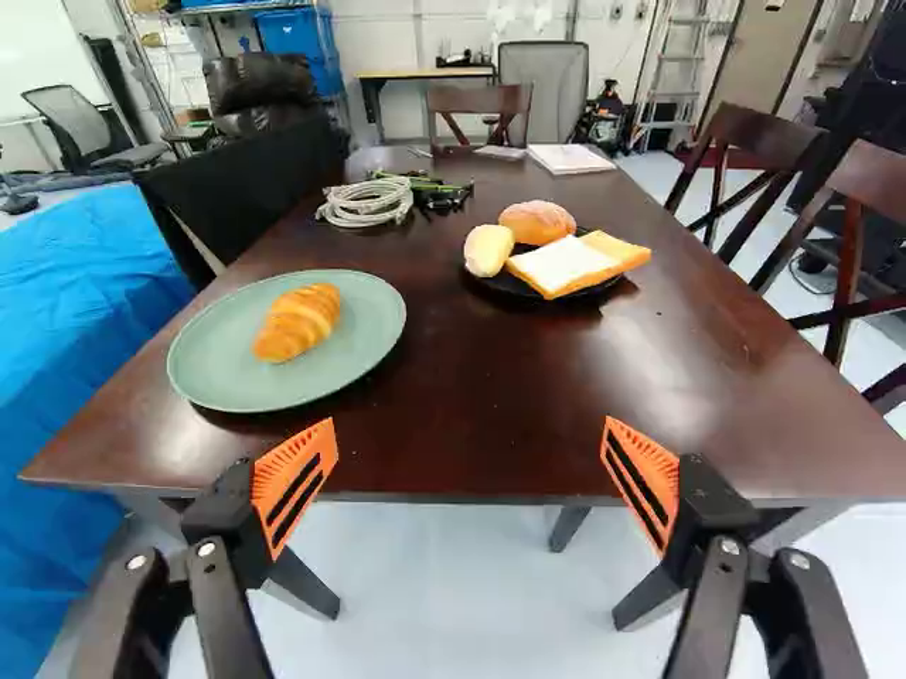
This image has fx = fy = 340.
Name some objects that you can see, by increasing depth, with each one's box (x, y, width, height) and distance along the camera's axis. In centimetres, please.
green plate: [167, 270, 239, 143]; 35.9 cm
croissant: [253, 283, 88, 79]; 37.4 cm
bread slice: [505, 231, 146, 69]; 45.3 cm
yellow bread roll: [464, 225, 50, 52]; 47.2 cm
black plate: [469, 228, 154, 73]; 47.9 cm
yellow bread roll: [498, 199, 78, 47]; 51.6 cm
coiled white cable: [316, 177, 97, 51]; 64.3 cm
wooden chair: [664, 102, 160, 161]; 70.6 cm
white book: [528, 144, 88, 31]; 95.9 cm
wooden chair: [428, 85, 104, 69]; 120.8 cm
gray office chair: [498, 41, 91, 105]; 172.0 cm
blue plastic bin: [255, 7, 89, 89]; 246.5 cm
metal ladder: [631, 0, 80, 151]; 375.5 cm

